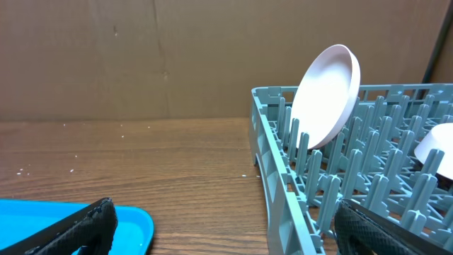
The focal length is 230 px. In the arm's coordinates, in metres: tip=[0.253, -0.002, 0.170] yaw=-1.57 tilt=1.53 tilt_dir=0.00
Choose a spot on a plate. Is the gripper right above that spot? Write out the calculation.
Plate: at (325, 95)
Where the gripper would land: below the picture
Offset right in the picture ≈ 0.182 m
Offset up in the picture ≈ 0.330 m
Picture right, in the arm's axes = (cos(yaw), sin(yaw)) = (cos(-1.57), sin(-1.57)) = (0.001, -1.000)
Picture up, in the arm's axes = (-sin(yaw), cos(yaw)) = (1.000, 0.001)
Move = offset right × picture right + offset up × picture up = 0.182 × (0.001, -1.000) + 0.330 × (1.000, 0.001) = (0.330, -0.182) m
Target = tip + move = (0.253, -0.002) + (0.330, -0.182) = (0.583, -0.184) m
Distance to move = √(0.330² + (-0.182)²) = 0.377 m
Lined up (within 0.02 m)? 0.377 ≥ 0.02, so no
